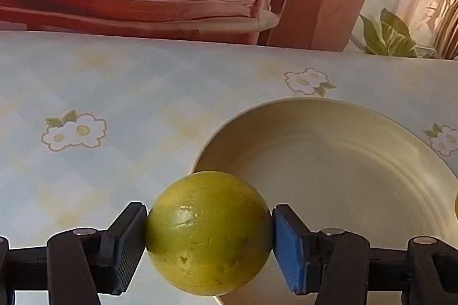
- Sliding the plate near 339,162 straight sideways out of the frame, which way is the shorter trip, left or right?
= right
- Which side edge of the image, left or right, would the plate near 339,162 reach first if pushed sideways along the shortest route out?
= right
